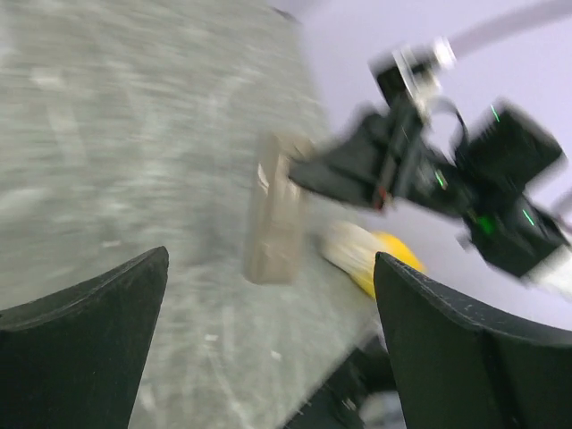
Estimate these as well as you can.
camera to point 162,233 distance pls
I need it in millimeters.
364 mm
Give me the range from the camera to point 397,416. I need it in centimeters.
63 cm
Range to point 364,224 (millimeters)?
800 mm
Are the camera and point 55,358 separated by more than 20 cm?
No
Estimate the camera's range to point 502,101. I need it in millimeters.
662 mm
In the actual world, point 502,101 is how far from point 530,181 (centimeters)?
45 cm
